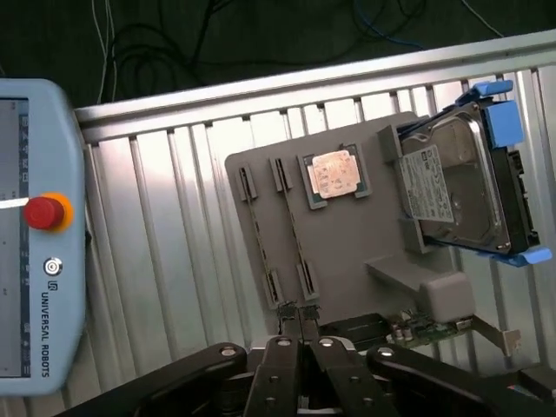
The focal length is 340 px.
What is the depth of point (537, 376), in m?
0.343
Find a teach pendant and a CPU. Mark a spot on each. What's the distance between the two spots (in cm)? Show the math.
Teach pendant: at (36, 235), depth ≈ 31.0 cm
CPU: at (334, 174), depth ≈ 33.9 cm
Offset in the image plane ≈ 28.3 cm
Depth offset = 33.9 − 31.0 = 2.9 cm
Distance = √(offset in the image plane² + depth offset²) = √(28.3² + 2.9²) = 28.4 cm
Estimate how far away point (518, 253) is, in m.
0.212
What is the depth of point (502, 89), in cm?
20.1
